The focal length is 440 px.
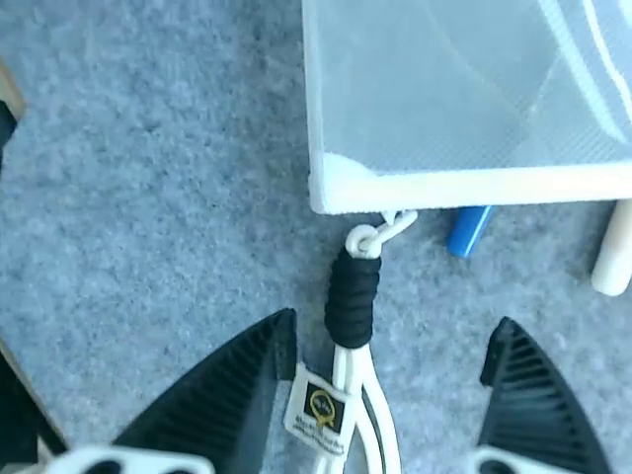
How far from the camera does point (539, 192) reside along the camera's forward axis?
0.412 feet

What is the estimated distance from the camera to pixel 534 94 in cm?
15.0

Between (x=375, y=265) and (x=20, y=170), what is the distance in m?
0.123

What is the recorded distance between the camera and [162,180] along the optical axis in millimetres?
151

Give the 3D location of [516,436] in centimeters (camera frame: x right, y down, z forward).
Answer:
(3.5, 3.7, 8.3)

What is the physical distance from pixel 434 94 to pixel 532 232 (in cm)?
6.1

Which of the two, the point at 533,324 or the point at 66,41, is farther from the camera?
the point at 533,324

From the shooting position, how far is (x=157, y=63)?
143 millimetres

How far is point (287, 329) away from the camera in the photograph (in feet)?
0.386

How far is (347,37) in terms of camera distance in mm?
144

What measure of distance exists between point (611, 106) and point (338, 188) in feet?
0.333

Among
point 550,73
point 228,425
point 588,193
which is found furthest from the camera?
point 550,73

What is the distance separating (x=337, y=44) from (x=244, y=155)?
47mm

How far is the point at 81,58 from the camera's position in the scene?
0.466 ft

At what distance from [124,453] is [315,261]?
0.314ft

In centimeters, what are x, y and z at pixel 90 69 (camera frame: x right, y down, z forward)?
(-7.6, -5.4, 14.3)

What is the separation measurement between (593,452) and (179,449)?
0.073 meters

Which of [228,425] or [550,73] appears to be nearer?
[228,425]

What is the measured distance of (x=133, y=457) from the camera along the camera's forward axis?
0.073 m

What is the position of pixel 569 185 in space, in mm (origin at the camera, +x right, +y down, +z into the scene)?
(68, -15, 125)

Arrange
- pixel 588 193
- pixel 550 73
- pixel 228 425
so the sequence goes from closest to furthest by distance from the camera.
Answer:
pixel 228 425 → pixel 588 193 → pixel 550 73

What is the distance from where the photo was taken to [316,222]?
0.157 m

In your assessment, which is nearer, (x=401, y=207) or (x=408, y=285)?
(x=401, y=207)
